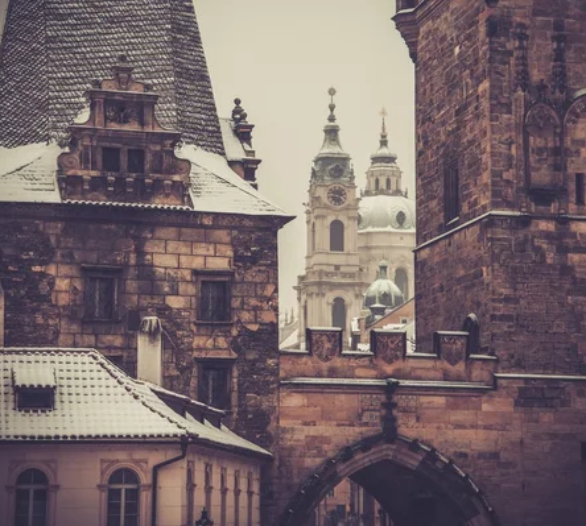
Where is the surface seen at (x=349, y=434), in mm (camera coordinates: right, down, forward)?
(1372, 4196, 51625)

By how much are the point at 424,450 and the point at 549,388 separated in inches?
138

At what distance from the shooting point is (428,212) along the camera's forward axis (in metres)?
58.0

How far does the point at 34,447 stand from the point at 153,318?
26.5ft

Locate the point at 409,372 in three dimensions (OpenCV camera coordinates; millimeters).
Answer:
(2888, 2708, 52150)

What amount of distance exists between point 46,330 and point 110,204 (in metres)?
3.39

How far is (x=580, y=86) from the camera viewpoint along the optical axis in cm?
5353

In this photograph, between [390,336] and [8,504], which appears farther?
[390,336]

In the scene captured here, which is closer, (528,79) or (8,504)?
(8,504)

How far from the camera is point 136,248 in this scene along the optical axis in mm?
51070

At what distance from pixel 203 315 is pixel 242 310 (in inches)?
37.1

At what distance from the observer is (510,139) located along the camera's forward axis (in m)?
53.0

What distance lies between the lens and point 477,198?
53.6 metres

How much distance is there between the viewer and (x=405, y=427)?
170ft

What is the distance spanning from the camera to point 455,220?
55170 millimetres

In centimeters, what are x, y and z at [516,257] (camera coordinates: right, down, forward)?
(556, -13, 5239)

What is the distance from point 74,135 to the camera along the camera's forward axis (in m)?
51.0

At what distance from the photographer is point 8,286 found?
4974 centimetres

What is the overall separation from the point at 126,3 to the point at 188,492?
17019 millimetres

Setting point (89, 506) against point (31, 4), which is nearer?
point (89, 506)

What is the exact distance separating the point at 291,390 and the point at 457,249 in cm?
653
